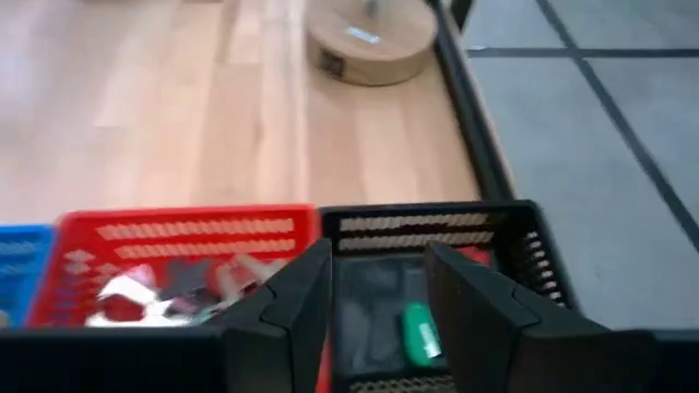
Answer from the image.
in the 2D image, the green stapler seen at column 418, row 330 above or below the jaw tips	below
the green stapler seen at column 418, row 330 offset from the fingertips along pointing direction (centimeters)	8.8
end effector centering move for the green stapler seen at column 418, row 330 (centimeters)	right: 3.5, down: 10.6
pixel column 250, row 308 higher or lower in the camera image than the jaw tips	lower
